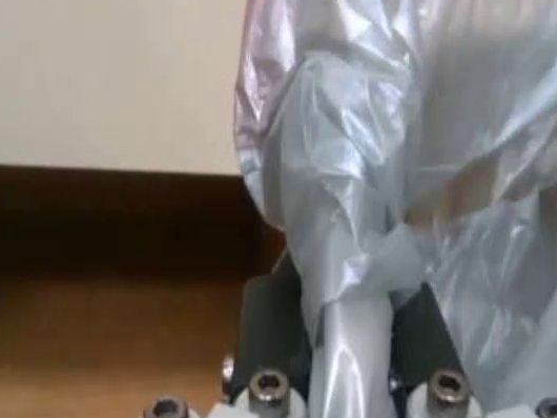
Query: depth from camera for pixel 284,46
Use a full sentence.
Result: Pixel 284,46 lies at roughly 0.14m from the camera.
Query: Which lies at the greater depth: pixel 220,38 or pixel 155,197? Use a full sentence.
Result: As for pixel 220,38 and pixel 155,197, the farther away is pixel 155,197.
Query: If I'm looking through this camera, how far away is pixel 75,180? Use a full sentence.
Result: In camera coordinates, pixel 75,180 has a depth of 0.62m.
